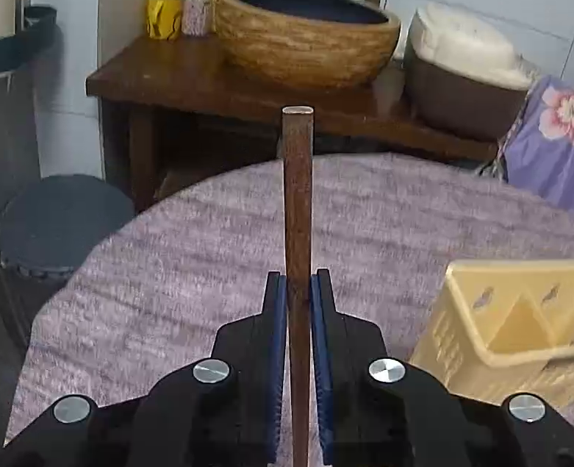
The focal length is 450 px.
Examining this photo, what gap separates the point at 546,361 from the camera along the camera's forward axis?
0.689 feet

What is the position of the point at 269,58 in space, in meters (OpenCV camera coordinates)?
(-0.032, -0.307, 0.755)

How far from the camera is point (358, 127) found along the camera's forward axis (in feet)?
2.525

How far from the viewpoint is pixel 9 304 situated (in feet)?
2.844

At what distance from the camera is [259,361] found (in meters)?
0.084

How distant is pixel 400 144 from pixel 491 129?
0.177 meters

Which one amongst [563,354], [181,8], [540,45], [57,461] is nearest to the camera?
[57,461]

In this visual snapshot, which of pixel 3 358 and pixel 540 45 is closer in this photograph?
pixel 3 358

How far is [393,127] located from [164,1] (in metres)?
0.597

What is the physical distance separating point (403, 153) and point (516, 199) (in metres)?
0.267

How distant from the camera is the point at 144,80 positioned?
763mm

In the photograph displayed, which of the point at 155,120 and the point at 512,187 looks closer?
the point at 512,187

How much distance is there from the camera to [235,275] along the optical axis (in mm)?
431

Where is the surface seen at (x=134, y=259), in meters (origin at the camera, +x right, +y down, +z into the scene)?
(-0.148, 0.028, 0.423)

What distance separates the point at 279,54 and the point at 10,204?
2.061 feet

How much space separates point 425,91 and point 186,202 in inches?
18.96

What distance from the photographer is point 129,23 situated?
0.877m

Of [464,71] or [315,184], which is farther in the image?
[464,71]

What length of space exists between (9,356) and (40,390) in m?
0.850

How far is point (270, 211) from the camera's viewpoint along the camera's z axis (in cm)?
51.7

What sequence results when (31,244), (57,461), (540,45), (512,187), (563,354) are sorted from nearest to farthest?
(57,461) → (563,354) → (512,187) → (31,244) → (540,45)

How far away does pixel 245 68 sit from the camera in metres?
0.813

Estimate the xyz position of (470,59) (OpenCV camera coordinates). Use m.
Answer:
(0.305, -0.281, 0.664)
